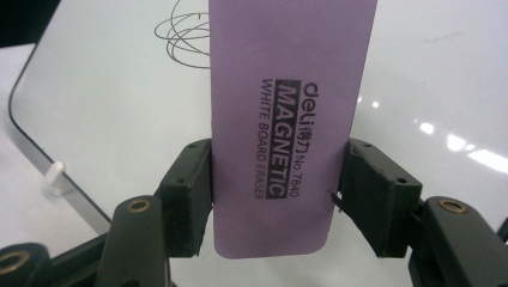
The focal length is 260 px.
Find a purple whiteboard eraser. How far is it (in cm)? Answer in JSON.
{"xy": [288, 44], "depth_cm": 7.9}
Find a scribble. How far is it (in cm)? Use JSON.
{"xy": [183, 30], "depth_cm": 20.7}
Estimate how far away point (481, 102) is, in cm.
14.1
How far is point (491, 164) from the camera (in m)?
0.134
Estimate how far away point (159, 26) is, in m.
0.216
